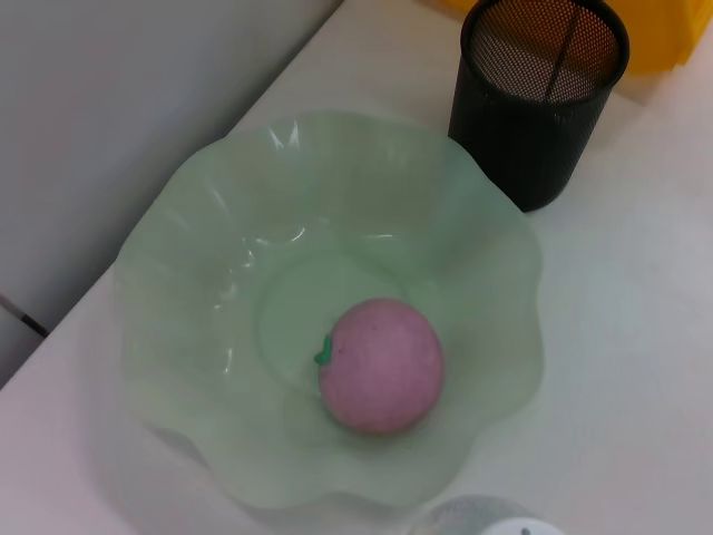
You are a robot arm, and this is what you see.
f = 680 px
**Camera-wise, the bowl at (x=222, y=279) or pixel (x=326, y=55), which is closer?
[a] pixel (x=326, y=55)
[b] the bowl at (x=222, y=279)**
[b]

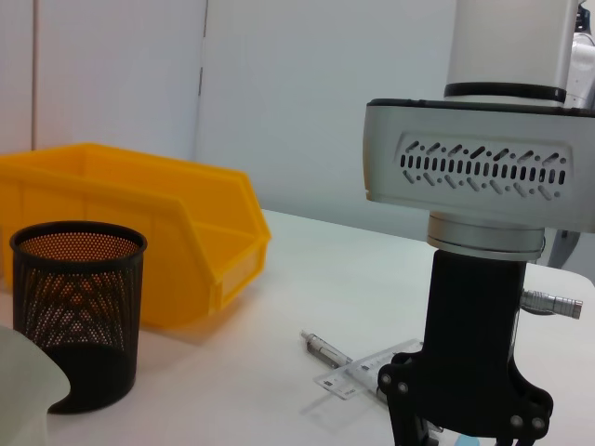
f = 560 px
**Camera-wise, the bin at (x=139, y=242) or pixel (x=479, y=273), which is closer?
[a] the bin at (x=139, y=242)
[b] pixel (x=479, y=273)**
[b]

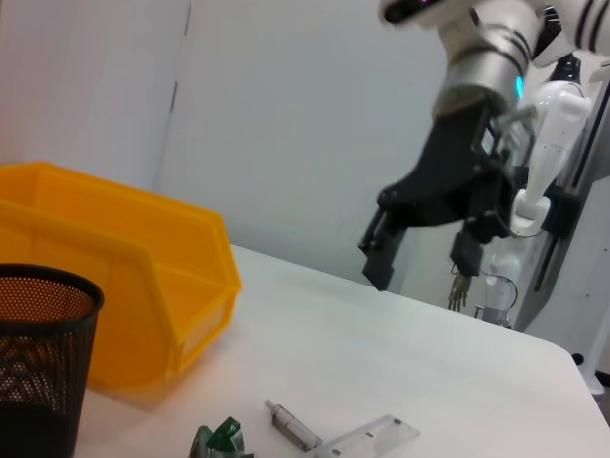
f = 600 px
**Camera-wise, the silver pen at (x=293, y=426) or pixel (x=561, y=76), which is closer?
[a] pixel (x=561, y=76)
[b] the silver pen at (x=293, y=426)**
[b]

